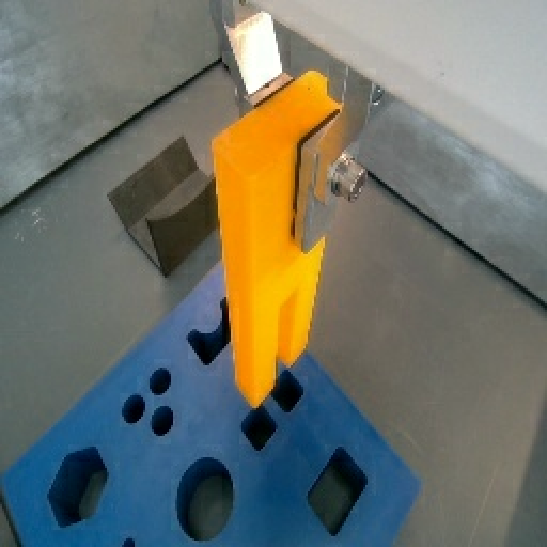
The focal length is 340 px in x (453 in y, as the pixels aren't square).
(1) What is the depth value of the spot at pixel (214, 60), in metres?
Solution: 0.604 metres
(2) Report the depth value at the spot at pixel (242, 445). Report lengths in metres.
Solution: 0.264 metres
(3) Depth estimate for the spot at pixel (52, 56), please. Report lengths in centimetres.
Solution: 47.2 centimetres
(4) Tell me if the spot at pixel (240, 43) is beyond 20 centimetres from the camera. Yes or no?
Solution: no
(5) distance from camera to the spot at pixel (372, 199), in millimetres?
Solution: 454 millimetres
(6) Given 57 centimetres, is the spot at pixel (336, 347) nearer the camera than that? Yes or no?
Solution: yes
